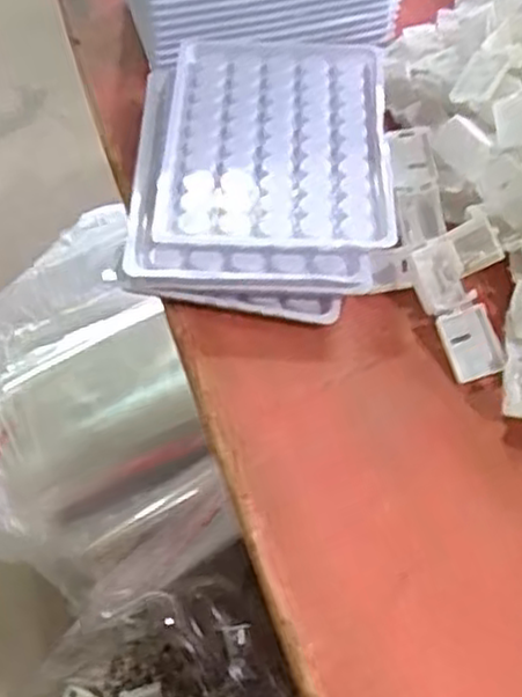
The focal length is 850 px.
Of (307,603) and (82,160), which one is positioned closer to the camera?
(307,603)

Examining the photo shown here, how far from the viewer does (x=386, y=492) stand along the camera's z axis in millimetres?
288

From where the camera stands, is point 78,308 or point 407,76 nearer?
point 407,76

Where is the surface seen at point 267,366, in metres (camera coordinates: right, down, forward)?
(0.003, 0.007, 0.326)

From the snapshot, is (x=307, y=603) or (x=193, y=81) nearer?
(x=307, y=603)

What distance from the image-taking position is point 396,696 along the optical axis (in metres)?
0.249

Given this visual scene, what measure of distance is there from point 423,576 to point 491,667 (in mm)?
34

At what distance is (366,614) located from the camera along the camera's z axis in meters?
0.262

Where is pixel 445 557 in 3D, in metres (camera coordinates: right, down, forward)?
(0.061, 0.069, 0.276)

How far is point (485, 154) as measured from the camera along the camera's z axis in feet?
1.145

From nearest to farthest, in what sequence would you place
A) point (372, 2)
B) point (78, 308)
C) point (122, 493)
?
point (372, 2) < point (122, 493) < point (78, 308)

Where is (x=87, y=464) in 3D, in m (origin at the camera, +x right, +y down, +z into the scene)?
(-0.150, 0.101, 0.729)

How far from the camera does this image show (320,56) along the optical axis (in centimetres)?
40.0

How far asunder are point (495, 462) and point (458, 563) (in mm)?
42

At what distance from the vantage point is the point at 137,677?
715 millimetres

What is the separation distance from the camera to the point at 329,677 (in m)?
0.251

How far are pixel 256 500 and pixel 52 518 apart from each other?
483 millimetres

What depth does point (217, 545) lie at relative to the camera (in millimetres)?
679

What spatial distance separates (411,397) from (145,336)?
0.474 m

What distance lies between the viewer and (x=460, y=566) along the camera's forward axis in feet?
0.900

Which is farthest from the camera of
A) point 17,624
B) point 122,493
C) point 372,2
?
point 17,624

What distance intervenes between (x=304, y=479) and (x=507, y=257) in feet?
0.417

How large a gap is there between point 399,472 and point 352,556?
0.037 meters
